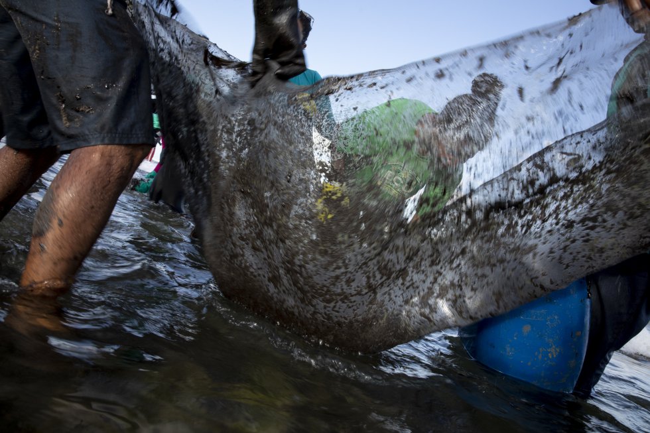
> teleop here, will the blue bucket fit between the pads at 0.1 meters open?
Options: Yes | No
No
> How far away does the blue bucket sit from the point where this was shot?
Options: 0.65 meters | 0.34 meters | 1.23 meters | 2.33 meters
1.23 meters
